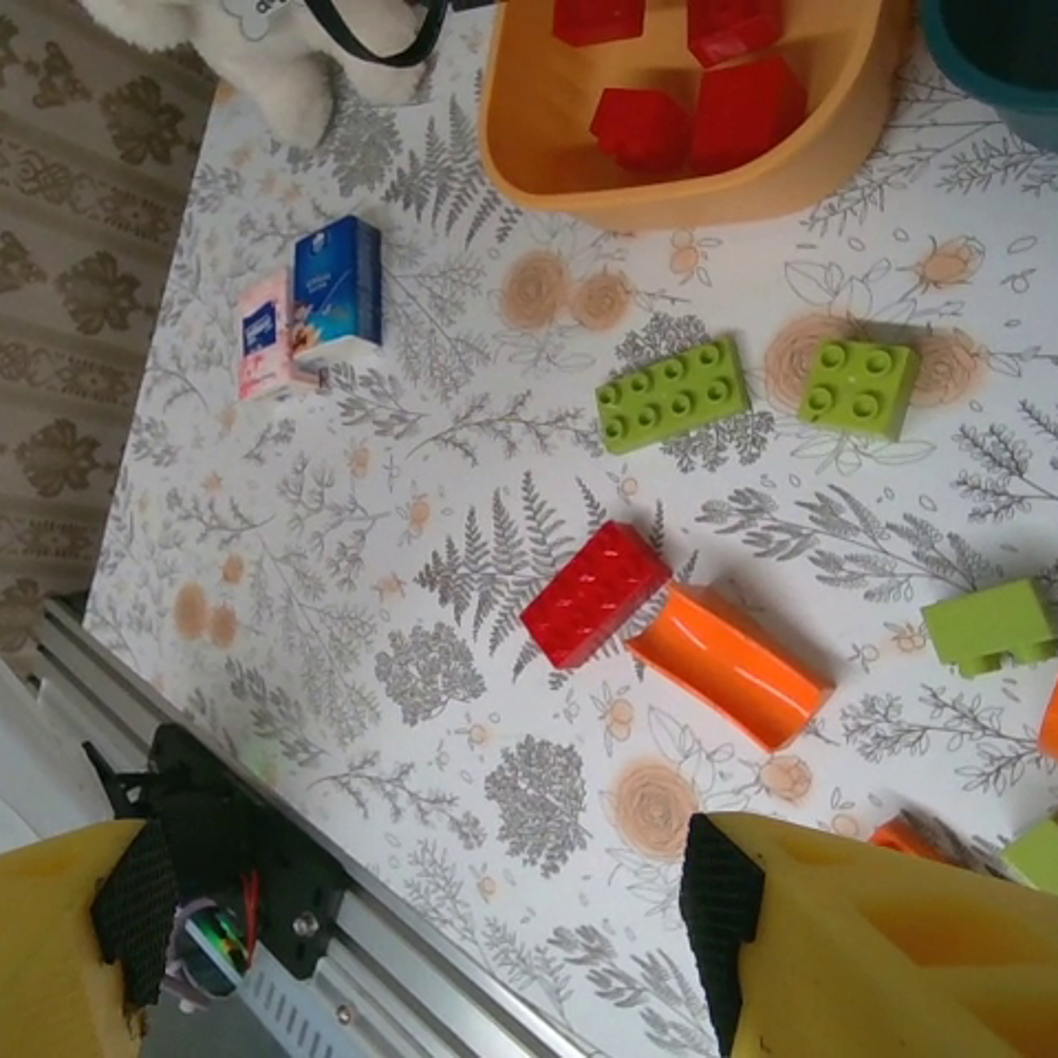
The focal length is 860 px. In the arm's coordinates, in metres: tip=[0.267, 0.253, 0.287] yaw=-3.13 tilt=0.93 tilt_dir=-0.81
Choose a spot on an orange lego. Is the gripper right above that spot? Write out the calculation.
Orange lego: pixel (704, 644)
Going straight down, the gripper lands at: (958, 736)
Offset right in the picture ≈ -0.077 m
Offset up in the picture ≈ 0.034 m
Picture right, in the arm's axes = (cos(yaw), sin(yaw)) = (cos(-3.13), sin(-3.13)) = (-1.000, -0.012)
Picture up, in the arm's axes = (-sin(yaw), cos(yaw)) = (0.012, -1.000)
Move = offset right × picture right + offset up × picture up = -0.077 × (-1.000, -0.012) + 0.034 × (0.012, -1.000) = (0.077, -0.033) m
Target = tip + move = (0.267, 0.253) + (0.077, -0.033) = (0.344, 0.220) m
Distance to move = √(0.077² + (-0.033)²) = 0.084 m
Lined up (within 0.02 m)? 0.084 ≥ 0.02, so no
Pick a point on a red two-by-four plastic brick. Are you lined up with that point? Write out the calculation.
Red two-by-four plastic brick: pixel (616, 571)
Going straight down, the gripper lands at: (958, 736)
Offset right in the picture ≈ -0.115 m
Offset up in the picture ≈ 0.067 m
Picture right, in the arm's axes = (cos(yaw), sin(yaw)) = (cos(-3.13), sin(-3.13)) = (-1.000, -0.012)
Picture up, in the arm's axes = (-sin(yaw), cos(yaw)) = (0.012, -1.000)
Move = offset right × picture right + offset up × picture up = -0.115 × (-1.000, -0.012) + 0.067 × (0.012, -1.000) = (0.116, -0.066) m
Target = tip + move = (0.267, 0.253) + (0.116, -0.066) = (0.383, 0.187) m
Distance to move = √(0.116² + (-0.066)²) = 0.133 m
Lined up (within 0.02 m)? 0.133 ≥ 0.02, so no
